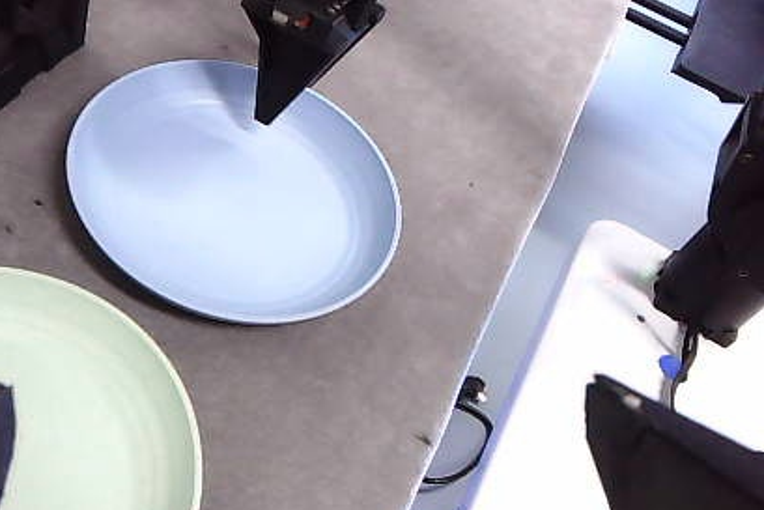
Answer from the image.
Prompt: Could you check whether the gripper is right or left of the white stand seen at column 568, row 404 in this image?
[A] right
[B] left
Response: [B] left

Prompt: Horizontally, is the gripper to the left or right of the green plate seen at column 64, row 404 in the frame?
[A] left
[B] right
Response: [B] right

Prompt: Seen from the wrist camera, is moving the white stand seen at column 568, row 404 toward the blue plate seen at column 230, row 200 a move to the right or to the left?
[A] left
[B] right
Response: [A] left

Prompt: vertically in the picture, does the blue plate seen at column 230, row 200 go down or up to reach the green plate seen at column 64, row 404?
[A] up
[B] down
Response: [B] down

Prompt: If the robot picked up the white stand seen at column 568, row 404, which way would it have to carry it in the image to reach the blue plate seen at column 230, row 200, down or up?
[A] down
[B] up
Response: [B] up

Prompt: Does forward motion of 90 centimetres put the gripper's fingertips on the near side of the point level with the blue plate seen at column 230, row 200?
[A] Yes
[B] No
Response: [B] No

